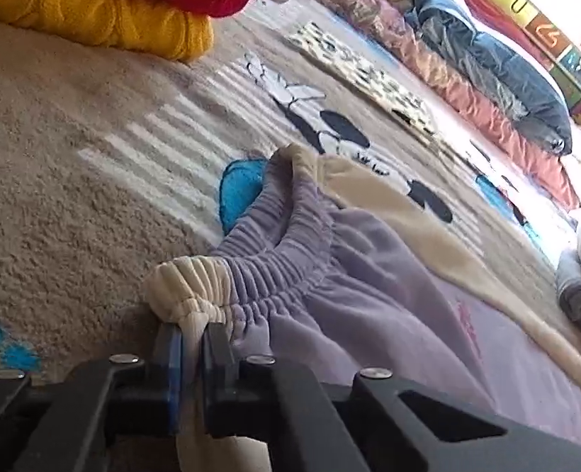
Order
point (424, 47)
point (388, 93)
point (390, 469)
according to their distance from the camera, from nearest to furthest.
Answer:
point (390, 469) < point (388, 93) < point (424, 47)

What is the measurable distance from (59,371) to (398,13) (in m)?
1.271

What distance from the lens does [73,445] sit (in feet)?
0.218

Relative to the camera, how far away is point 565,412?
0.349m

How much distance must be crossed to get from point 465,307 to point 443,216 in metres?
0.154

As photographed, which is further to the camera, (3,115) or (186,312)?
(3,115)

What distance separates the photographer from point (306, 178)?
27.6 cm

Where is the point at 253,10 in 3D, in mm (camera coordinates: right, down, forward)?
(-42, -304, 671)

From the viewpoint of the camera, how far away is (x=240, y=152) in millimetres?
318

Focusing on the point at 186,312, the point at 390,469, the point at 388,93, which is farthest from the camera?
the point at 388,93

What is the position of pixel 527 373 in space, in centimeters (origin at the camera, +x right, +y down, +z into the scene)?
(17.3, 9.7, 34.5)

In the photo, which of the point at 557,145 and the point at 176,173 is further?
the point at 557,145

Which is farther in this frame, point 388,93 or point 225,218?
point 388,93

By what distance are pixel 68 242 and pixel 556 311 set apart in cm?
52.8

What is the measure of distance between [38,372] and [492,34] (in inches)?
55.67

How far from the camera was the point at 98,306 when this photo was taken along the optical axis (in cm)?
16.5

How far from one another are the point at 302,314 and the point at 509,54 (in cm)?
129.4

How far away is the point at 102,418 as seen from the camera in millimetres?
78

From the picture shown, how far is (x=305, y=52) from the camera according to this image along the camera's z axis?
625 millimetres

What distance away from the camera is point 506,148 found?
4.081 feet

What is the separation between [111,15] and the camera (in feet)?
0.980

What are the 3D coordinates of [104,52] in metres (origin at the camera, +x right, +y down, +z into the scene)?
(-0.116, -0.118, 0.309)

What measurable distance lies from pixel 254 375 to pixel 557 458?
0.058 metres
